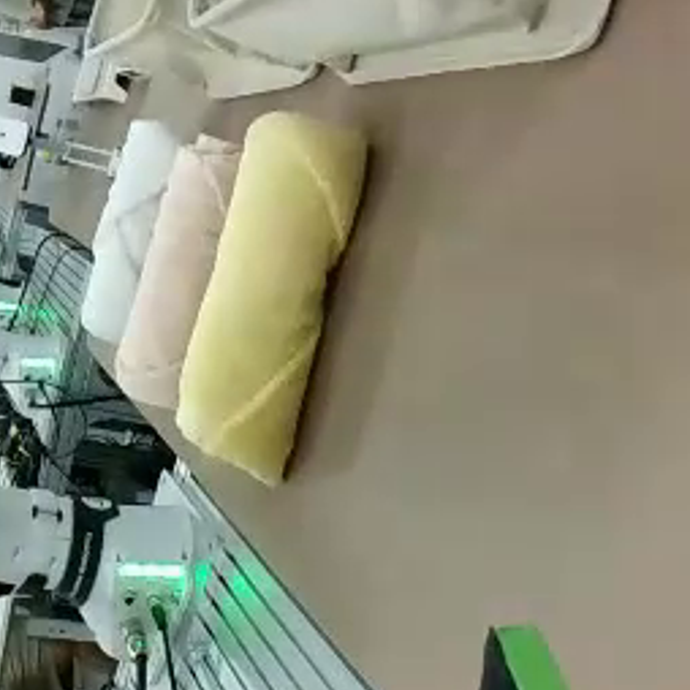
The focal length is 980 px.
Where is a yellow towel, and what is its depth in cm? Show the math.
Position in the image: (297, 188)
Opposite edges: (224, 460), (315, 121)
Apparent size = √((315 - 224)² + (460 - 121)²) = 351 px
True size ≈ 21.1 cm
Depth = focal length × true size / apparent size = 980 × 21.1 / 351 = 58.9 cm
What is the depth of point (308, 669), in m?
0.838
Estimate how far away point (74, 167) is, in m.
2.708
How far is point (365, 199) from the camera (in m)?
0.596
